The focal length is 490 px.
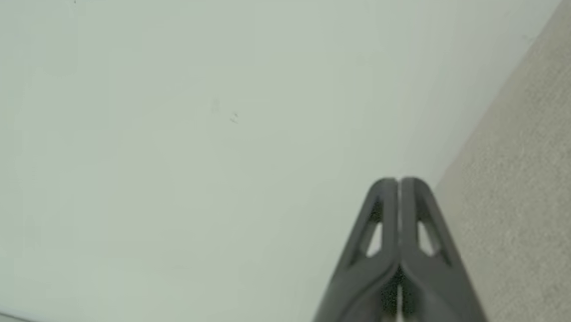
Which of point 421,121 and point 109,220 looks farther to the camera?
point 109,220

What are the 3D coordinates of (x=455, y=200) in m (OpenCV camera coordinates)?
(0.153, 0.036, 0.421)

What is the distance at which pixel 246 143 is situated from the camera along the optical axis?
762 millimetres

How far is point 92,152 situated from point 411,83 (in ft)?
1.70

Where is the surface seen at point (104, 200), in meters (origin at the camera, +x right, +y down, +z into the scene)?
(-0.299, 0.067, 0.905)

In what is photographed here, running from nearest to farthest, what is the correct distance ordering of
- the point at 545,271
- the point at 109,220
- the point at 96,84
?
the point at 545,271 → the point at 96,84 → the point at 109,220

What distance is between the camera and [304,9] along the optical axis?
0.62 m

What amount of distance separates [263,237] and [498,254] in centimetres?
59.9

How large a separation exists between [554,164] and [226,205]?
63.3 cm

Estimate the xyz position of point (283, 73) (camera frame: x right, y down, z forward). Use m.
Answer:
(-0.002, -0.119, 0.676)

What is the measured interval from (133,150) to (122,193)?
0.10m

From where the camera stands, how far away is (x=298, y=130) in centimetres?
72.3

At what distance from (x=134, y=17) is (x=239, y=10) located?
0.470 feet

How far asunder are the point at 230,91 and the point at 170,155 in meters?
0.17

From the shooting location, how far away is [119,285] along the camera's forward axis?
3.319ft

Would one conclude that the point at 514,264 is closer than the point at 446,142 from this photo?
Yes

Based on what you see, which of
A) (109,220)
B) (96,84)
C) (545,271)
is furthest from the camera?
(109,220)

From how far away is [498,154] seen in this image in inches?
14.26

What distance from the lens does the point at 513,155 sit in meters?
0.34

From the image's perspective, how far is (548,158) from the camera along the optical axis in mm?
284

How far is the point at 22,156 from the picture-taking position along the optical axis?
2.828 feet

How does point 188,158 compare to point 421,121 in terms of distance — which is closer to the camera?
point 421,121

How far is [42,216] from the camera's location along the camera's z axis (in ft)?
3.00
